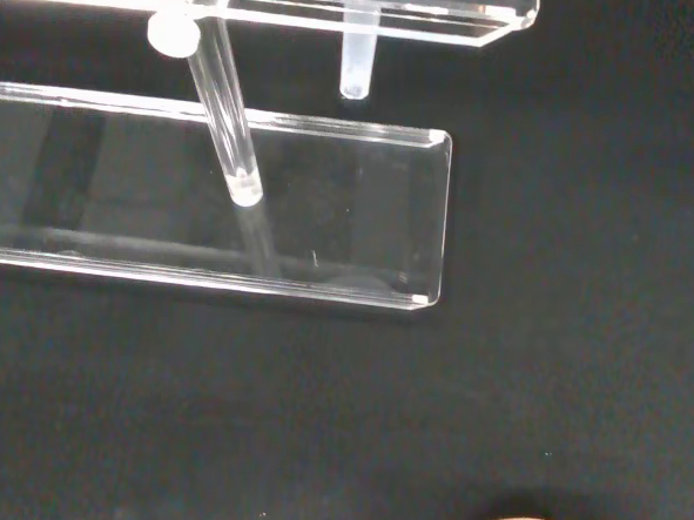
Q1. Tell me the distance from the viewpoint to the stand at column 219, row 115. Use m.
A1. 0.282 m

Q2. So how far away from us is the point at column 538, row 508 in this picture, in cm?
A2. 30.4 cm

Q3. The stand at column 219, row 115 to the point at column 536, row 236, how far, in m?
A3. 0.166 m

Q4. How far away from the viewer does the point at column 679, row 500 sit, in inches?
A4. 12.0 in

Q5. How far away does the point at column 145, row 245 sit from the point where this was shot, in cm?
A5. 34.9 cm

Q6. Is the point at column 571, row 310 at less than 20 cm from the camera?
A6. No

